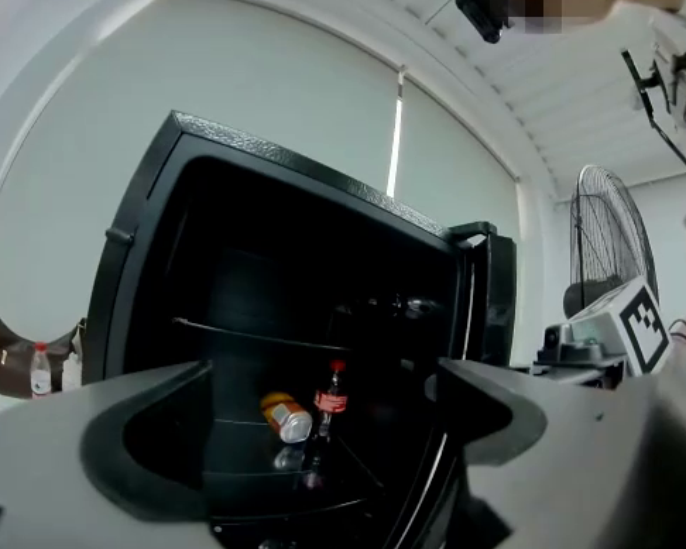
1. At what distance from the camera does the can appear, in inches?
12.6
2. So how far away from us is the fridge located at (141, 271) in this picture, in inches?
4.3
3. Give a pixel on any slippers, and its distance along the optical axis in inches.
Not in the image.
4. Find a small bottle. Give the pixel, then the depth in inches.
(331, 398), 13.8 inches
